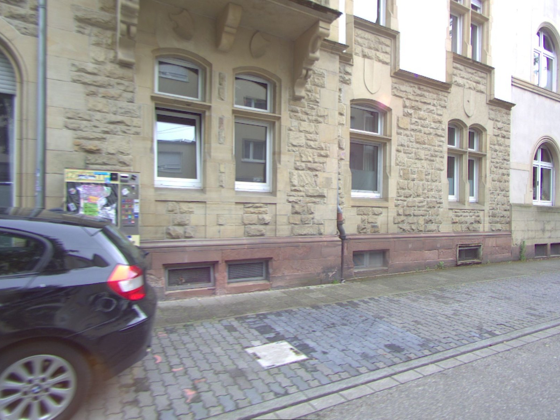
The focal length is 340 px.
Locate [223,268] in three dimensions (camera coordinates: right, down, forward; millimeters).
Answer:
(-952, 956, 5805)

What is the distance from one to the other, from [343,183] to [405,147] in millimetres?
2071

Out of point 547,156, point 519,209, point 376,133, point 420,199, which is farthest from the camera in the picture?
point 547,156

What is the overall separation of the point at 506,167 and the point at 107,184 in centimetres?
1084

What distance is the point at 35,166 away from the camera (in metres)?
4.70

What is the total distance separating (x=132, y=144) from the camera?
5.09m

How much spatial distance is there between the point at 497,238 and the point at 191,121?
915 centimetres

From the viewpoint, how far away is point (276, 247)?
6.23m

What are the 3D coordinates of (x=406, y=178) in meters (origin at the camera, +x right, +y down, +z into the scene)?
(3.04, -0.72, 8.24)

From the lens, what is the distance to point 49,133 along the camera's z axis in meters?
4.63

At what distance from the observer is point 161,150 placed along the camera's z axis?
1042 centimetres

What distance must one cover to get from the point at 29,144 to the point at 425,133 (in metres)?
8.07

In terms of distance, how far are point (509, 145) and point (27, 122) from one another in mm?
11902

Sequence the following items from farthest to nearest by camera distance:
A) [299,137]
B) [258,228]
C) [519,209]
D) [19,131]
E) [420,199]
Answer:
1. [519,209]
2. [420,199]
3. [299,137]
4. [258,228]
5. [19,131]

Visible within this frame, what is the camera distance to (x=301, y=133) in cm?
652

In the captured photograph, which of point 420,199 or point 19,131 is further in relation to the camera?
point 420,199

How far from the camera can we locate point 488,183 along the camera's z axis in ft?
32.5

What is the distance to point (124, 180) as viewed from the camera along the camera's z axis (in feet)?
15.6

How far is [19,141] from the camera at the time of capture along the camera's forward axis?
186 inches

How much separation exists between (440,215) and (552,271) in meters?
2.93

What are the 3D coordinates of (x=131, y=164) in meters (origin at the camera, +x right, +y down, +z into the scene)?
(-2.17, -0.64, 5.07)

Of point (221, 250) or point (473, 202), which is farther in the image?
point (473, 202)

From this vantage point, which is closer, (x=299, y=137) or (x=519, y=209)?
(x=299, y=137)
